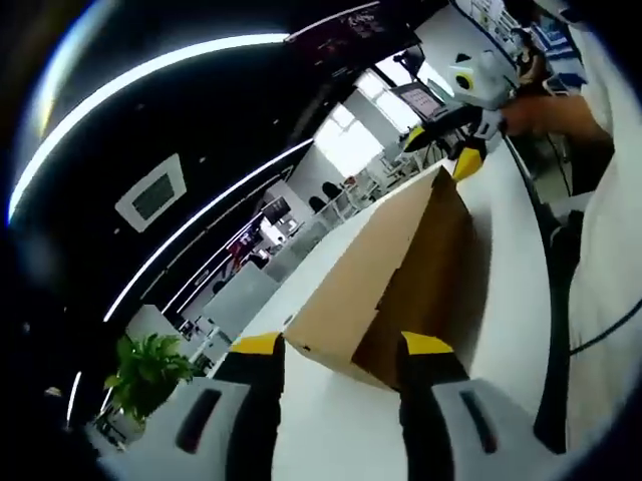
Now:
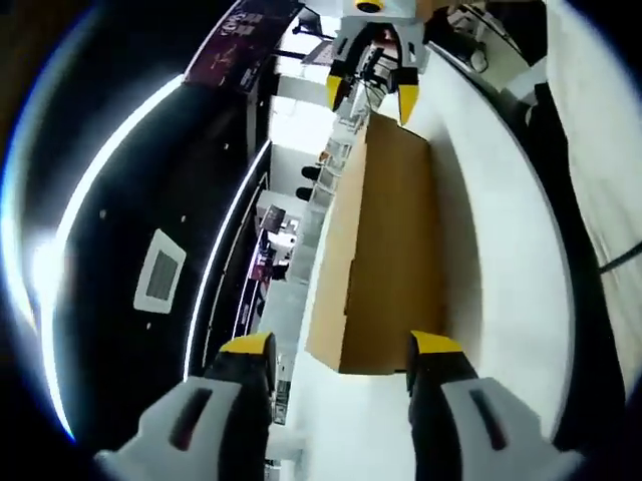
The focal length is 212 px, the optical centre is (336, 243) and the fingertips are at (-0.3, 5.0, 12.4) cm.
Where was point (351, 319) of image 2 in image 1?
[379, 315]
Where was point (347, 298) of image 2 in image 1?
[383, 296]
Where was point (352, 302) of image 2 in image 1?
[384, 301]
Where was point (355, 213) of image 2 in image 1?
[408, 236]
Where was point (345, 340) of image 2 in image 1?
[367, 333]
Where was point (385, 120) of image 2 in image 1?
[448, 178]
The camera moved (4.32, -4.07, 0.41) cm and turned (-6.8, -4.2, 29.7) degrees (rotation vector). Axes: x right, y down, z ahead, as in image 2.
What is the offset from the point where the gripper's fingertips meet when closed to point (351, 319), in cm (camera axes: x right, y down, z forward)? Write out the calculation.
In image 1: (379, 315)
Lens distortion: small
With the camera's turn undone = (379, 315) rotated by (6.8, 4.2, -29.7) degrees = (417, 256)
Parallax in x = 417 − 351 = 66 px
Pixels from centre = 417 − 336 = 81 px
Depth = (focal length × move right − pixels from centre × move ahead) / parallax = (212 × 4.32 − 81 × 0.41) / 66 = (915.84 − 33.21) / 66 = 882.63 / 66 = 13.4 cm
Right of the camera ≈ 1.0 cm
Down from the camera ≈ 5.0 cm
From the fingertips = (right, down, depth) − fingertips = (1.0, 5.0, 13.4) − (-0.3, 5.0, 12.4) = (1.3, 0.0, 1.0) cm
Would the fingertips close on that exact spot? maybe
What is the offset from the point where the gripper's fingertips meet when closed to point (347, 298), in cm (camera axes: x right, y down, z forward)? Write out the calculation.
In image 1: (383, 296)
Lens distortion: small
With the camera's turn undone = (383, 296) rotated by (6.8, 4.2, -29.7) degrees = (412, 238)
Parallax in x = 412 − 347 = 65 px
Pixels from centre = 412 − 336 = 76 px
Depth = (focal length × move right − pixels from centre × move ahead) / parallax = (212 × 4.32 − 76 × 0.41) / 65 = (915.84 − 31.16) / 65 = 884.68 / 65 = 13.6 cm
Right of the camera = (x − centre x) × depth / focal length = (347 − 336) × 13.6 / 212 = 0.7 cm
Down from the camera = (y − centre y) × depth / focal length = (298 − 243) × 13.6 / 212 = 3.5 cm
From the fingertips = (right, down, depth) − fingertips = (0.7, 3.5, 13.6) − (-0.3, 5.0, 12.4) = (1.0, -1.5, 1.2) cm
Would the fingertips close on that exact spot? maybe
